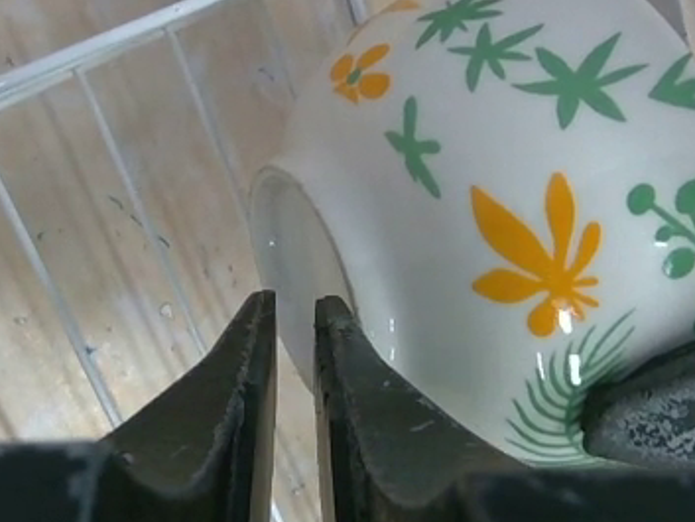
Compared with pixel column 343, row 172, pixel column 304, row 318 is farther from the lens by 2.2 cm.
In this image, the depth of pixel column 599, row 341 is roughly 13.0 cm.
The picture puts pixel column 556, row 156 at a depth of 12.5 cm.
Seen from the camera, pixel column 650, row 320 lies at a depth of 12.9 cm.
